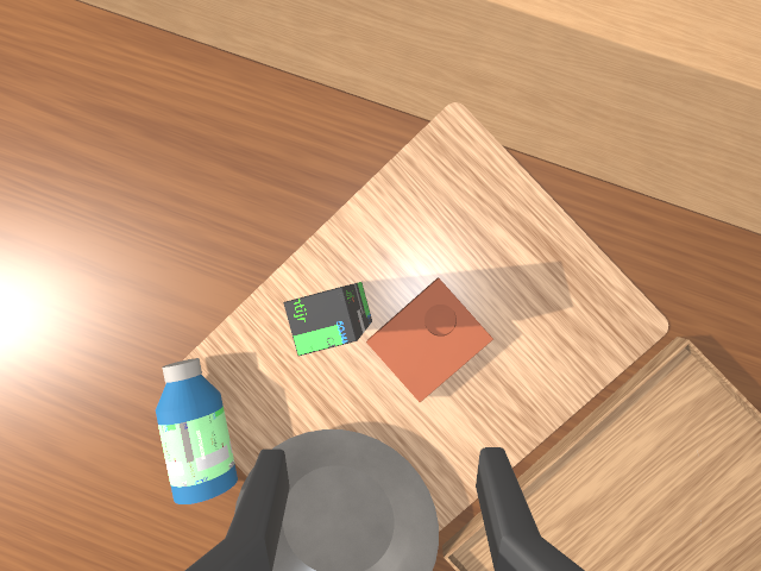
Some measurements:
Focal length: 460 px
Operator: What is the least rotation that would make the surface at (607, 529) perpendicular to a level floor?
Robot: 90°.
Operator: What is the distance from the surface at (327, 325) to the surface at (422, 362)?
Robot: 12.3 cm.
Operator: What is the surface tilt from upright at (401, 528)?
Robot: 66°.
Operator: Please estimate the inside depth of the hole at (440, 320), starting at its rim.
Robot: 0.5 cm.
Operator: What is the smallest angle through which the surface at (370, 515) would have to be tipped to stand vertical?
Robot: 90°.
